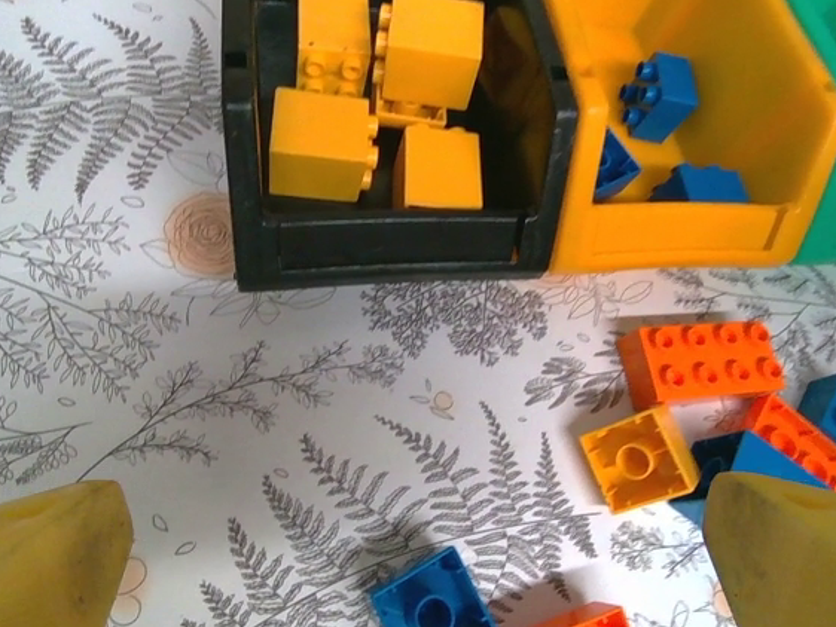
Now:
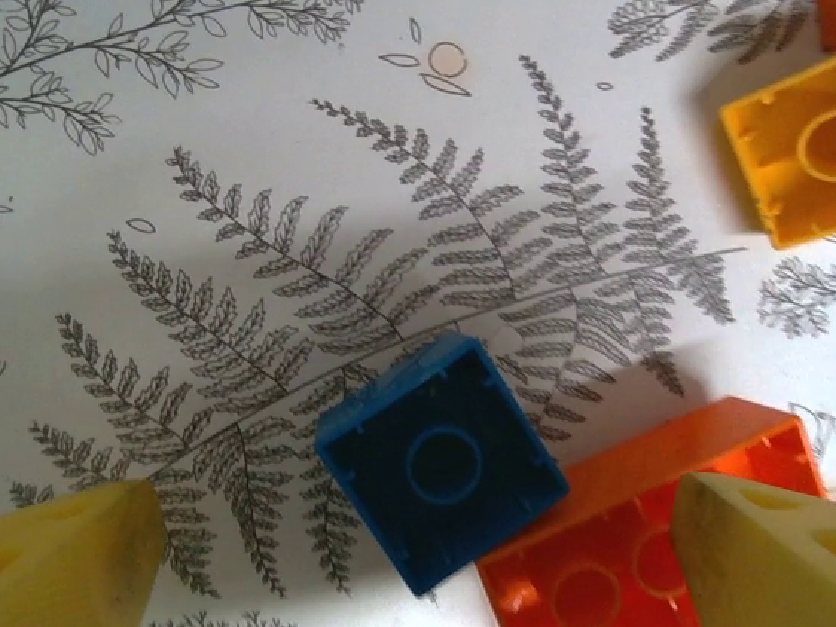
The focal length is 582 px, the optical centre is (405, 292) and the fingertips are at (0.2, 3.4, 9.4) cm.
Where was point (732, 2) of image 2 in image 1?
[585, 382]
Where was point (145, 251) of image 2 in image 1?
[280, 487]
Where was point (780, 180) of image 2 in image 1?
[611, 476]
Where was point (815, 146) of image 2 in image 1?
[624, 460]
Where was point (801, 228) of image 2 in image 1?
[623, 502]
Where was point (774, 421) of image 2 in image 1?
[609, 609]
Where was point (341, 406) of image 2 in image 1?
[377, 584]
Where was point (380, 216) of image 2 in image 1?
[404, 479]
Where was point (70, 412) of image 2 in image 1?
[224, 576]
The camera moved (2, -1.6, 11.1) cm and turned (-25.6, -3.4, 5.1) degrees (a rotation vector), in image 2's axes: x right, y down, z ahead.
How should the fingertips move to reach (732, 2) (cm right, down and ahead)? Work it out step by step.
Same point in image 1: (585, 382)
Lens distortion: small
Without the rotation = (585, 382) rotated by (25.6, 3.4, -5.1) degrees = (628, 96)
Shift in x = 628 − 732 = -104 px
Pixels from centre = 628 − 405 = 223 px
Depth = (focal length × move right − pixels from centre × move ahead) / shift = (582 × 2 − 223 × 11.1) / (-104) = (1164 − 2475.3) / (-104) = -1311.3 / (-104) = 12.6 cm
Right of the camera ≈ 7.2 cm
Down from the camera ≈ -6.3 cm
From the fingertips = (right, down, depth) − fingertips = (7.2, -6.3, 12.6) − (0.2, 3.4, 9.4) = (7.0, -9.7, 3.2) cm
Is that point where the fingertips would close? no
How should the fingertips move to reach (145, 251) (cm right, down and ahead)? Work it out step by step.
Same point in image 1: (280, 487)
Lens distortion: small
Without the rotation = (280, 487) rotated by (25.6, 3.4, -5.1) degrees = (327, 228)
Shift in x = 327 − 145 = 182 px
Pixels from centre = 327 − 405 = -78 px
Depth = (focal length × move right − pixels from centre × move ahead) / shift = (582 × 2 − (-78) × 11.1) / 182 = (1164 − (-865.8)) / 182 = 2029.8 / 182 = 11.2 cm
Right of the camera = (x − centre x) × depth / focal length = (145 − 405) × 11.2 / 582 = -5.0 cm
Down from the camera = (y − centre y) × depth / focal length = (251 − 292) × 11.2 / 582 = -0.8 cm
From the fingertips = (right, down, depth) − fingertips = (-5.0, -0.8, 11.2) − (0.2, 3.4, 9.4) = (-5.2, -4.2, 1.8) cm
Is that point where the fingertips would close? no
